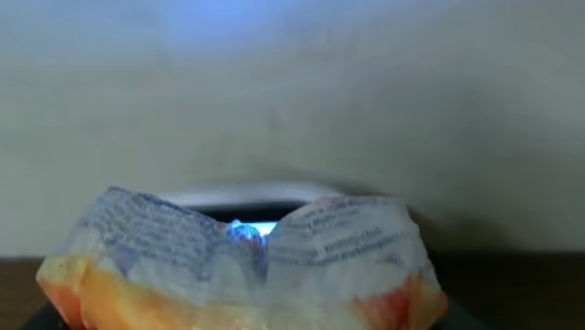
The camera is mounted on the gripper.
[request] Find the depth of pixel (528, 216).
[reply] Pixel (528, 216) is at a depth of 0.203 meters.
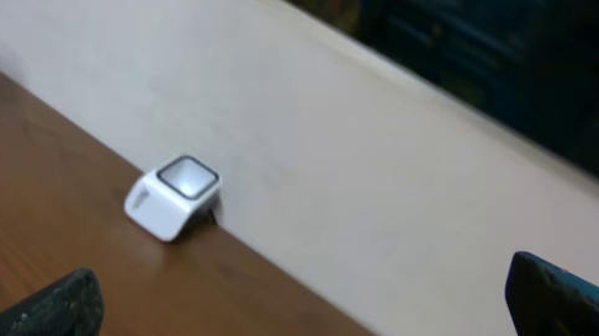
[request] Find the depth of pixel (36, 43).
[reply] Pixel (36, 43) is at a depth of 0.705 meters.
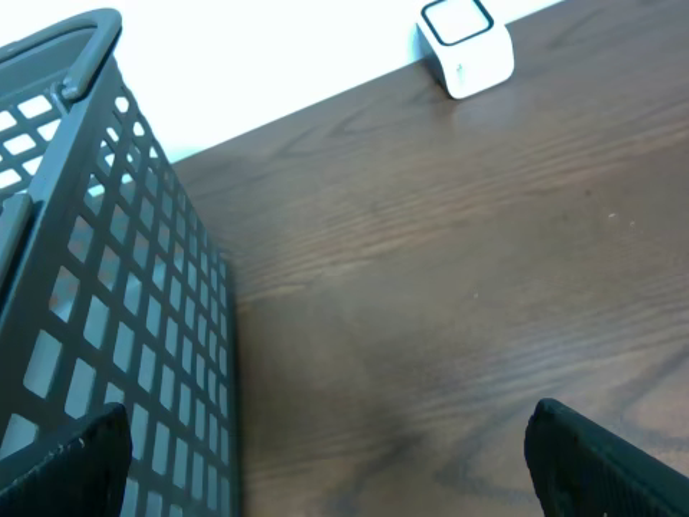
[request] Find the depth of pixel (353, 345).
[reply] Pixel (353, 345) is at a depth of 0.414 meters.
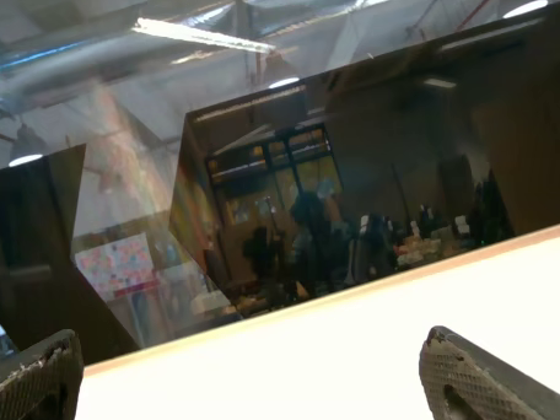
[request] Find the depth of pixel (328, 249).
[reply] Pixel (328, 249) is at a depth of 0.758 meters.
